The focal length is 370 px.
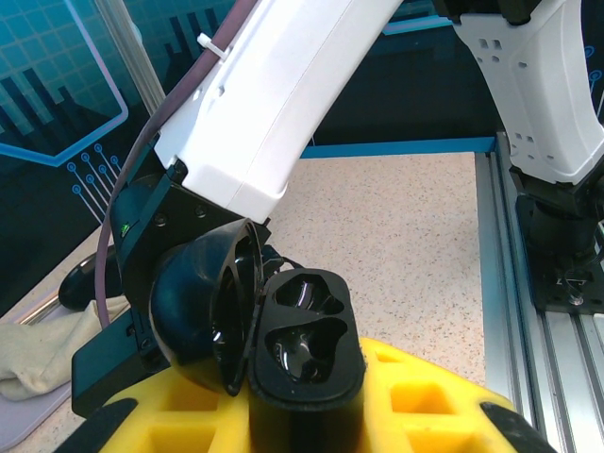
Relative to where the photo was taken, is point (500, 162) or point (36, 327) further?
point (500, 162)

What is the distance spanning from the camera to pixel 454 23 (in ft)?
0.833

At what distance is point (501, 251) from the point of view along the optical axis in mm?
470

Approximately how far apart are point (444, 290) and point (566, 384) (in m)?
0.145

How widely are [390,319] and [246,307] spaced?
0.372m

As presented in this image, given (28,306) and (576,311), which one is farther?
(28,306)

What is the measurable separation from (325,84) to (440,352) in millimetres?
313

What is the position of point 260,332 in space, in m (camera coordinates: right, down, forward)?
(-0.008, 0.020, 0.069)

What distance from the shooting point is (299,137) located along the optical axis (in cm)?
17.6

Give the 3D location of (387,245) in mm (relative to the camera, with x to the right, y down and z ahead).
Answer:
(119, 28, 515)

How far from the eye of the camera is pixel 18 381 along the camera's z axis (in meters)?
0.438

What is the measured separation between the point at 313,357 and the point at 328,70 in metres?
0.137

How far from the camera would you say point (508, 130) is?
32.2 cm

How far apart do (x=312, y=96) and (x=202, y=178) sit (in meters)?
0.064

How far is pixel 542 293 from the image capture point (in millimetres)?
392

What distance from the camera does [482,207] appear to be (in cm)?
54.2

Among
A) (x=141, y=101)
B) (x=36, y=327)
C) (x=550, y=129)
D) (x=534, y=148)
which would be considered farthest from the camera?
(x=141, y=101)

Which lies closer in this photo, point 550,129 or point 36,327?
point 550,129

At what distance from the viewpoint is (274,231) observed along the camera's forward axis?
599 millimetres

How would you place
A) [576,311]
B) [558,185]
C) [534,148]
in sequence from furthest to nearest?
[576,311] > [558,185] > [534,148]

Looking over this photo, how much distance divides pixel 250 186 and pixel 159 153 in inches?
1.94

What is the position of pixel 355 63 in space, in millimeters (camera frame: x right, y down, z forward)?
(25, -77, 174)

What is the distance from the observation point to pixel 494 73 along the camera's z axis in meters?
0.270
